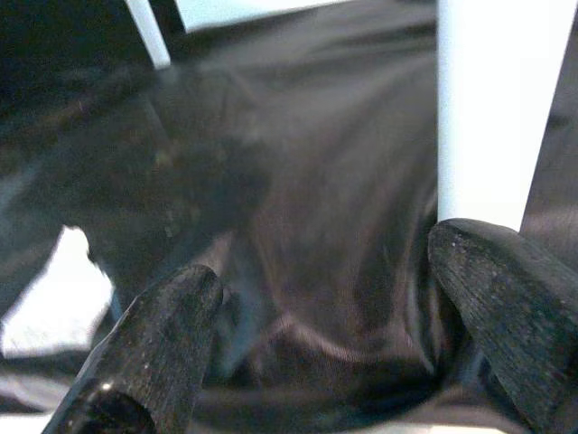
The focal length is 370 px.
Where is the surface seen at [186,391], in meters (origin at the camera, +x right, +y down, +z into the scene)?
(-0.020, 0.035, 0.072)

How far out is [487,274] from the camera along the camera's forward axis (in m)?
0.08

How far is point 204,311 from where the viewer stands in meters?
0.09

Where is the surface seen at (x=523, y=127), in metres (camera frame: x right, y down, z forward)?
(0.053, -0.020, 0.083)

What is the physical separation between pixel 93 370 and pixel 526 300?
7.6 centimetres

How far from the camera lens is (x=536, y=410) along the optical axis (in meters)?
0.06

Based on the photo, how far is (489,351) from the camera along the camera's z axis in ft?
0.25

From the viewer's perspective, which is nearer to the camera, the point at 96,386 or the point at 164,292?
the point at 96,386

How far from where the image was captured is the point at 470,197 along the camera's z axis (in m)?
0.10

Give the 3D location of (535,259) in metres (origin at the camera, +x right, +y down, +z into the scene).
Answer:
(0.048, 0.009, 0.071)

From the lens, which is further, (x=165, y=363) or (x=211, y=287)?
(x=211, y=287)

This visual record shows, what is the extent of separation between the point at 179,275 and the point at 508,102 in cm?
8.5

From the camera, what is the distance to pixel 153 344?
67mm

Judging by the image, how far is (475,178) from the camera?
93 millimetres

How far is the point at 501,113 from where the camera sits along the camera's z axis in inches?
3.16

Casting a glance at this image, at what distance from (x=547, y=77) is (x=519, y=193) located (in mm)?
30

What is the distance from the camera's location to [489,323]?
75 millimetres

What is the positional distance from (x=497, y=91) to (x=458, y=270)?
4.1 cm

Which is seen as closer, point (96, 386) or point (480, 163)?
point (96, 386)
